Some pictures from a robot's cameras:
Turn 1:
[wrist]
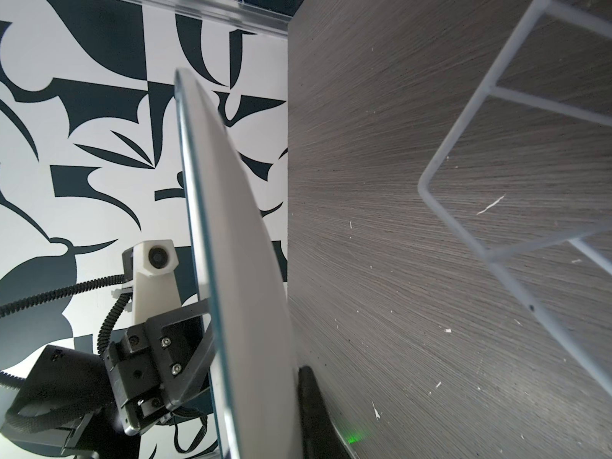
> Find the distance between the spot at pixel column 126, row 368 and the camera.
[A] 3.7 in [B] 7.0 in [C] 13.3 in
[B]
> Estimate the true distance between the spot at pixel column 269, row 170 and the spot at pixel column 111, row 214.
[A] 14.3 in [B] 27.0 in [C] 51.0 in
[A]
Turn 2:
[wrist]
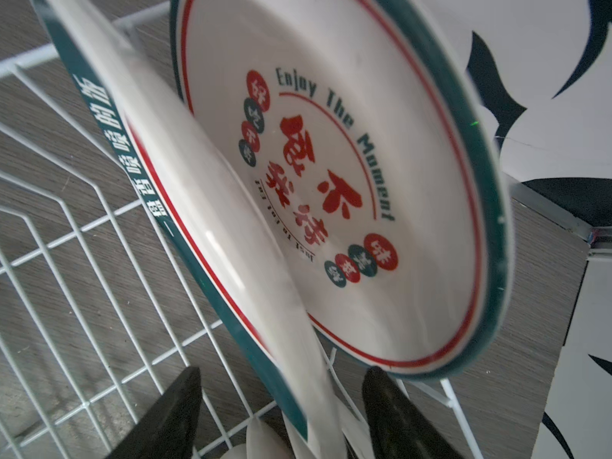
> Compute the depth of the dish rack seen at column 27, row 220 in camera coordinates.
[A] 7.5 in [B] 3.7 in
[A]
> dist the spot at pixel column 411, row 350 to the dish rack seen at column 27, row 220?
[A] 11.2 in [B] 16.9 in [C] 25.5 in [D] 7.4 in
[A]
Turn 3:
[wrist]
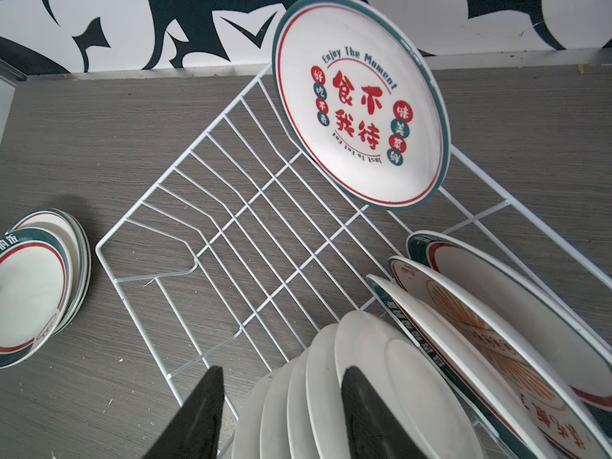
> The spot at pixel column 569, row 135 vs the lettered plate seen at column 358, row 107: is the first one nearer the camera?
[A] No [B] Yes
[A]
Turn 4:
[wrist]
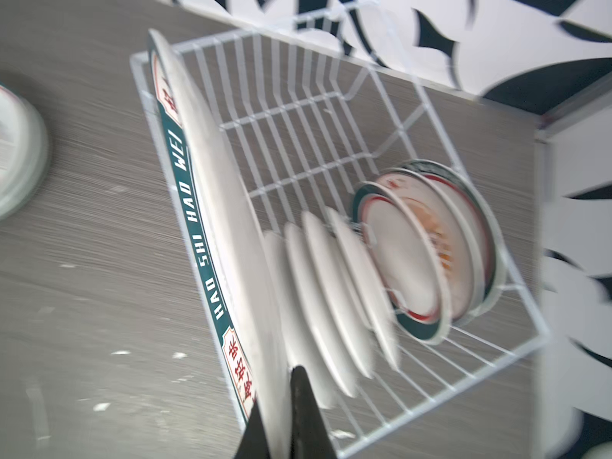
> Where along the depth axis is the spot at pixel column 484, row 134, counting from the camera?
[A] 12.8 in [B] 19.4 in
[B]
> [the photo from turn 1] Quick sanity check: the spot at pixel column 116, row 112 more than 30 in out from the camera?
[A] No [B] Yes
[A]
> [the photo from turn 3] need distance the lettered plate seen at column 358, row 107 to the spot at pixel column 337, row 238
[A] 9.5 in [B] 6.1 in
[B]
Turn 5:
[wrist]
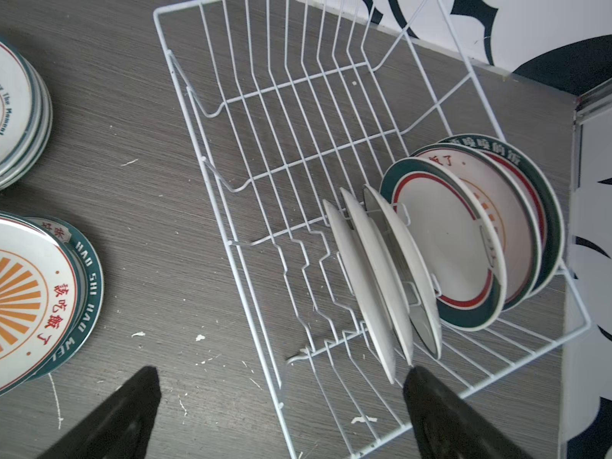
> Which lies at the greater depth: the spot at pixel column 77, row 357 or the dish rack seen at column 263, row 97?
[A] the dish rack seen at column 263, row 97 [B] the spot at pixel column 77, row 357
[A]
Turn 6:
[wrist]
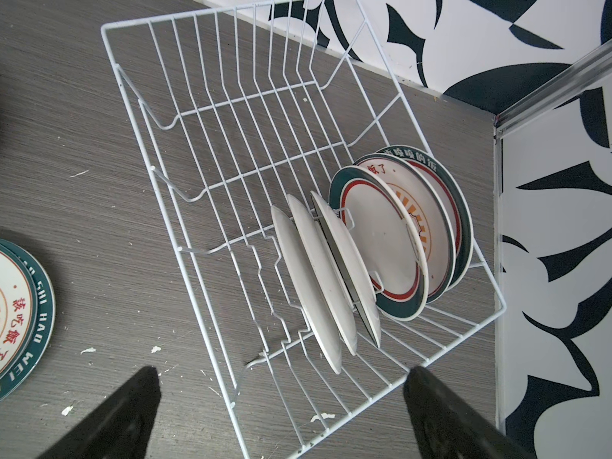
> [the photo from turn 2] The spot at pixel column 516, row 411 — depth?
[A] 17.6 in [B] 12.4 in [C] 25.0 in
[B]
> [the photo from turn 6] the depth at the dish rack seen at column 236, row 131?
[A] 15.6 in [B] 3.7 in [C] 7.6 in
[A]
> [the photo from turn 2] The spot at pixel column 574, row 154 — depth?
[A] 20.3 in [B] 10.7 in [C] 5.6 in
[B]
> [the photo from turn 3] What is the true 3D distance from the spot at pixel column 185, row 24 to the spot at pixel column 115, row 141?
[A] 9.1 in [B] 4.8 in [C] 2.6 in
[A]
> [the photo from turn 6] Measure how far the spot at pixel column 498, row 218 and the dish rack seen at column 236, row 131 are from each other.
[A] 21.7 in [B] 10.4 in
[A]
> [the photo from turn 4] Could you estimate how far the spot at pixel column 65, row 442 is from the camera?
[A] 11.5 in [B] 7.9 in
[A]
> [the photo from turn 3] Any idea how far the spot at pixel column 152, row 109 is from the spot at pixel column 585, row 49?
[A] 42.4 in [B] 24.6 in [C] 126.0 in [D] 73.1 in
[B]
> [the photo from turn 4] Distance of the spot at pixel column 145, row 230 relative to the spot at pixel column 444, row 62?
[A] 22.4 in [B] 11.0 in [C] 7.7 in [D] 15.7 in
[A]
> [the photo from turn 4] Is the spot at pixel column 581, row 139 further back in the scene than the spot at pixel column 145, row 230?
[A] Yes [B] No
[A]
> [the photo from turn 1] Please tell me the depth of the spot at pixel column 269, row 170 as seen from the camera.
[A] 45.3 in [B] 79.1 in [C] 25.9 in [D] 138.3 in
[C]
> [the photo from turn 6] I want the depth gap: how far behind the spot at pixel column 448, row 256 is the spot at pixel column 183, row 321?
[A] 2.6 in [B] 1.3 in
[A]
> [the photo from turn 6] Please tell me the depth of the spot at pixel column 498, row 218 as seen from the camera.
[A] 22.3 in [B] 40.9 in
[A]
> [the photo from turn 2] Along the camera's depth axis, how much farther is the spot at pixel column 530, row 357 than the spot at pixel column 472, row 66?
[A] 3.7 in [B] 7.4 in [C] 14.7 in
[A]
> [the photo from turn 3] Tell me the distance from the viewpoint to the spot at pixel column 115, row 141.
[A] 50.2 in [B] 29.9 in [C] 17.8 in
[C]
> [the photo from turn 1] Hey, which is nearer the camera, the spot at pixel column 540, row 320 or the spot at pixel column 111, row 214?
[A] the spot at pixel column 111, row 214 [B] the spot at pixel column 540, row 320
[B]
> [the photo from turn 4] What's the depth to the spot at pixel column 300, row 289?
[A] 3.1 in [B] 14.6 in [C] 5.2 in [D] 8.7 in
[D]
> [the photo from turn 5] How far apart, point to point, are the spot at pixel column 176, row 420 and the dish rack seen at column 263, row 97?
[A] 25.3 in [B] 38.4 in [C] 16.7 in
[C]
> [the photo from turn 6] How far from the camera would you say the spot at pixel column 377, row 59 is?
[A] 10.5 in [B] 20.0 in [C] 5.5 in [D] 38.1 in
[B]
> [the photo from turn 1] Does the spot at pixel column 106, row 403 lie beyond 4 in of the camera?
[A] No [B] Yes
[B]
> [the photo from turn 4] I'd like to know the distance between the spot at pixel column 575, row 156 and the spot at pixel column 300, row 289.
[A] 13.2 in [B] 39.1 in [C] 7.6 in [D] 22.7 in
[D]
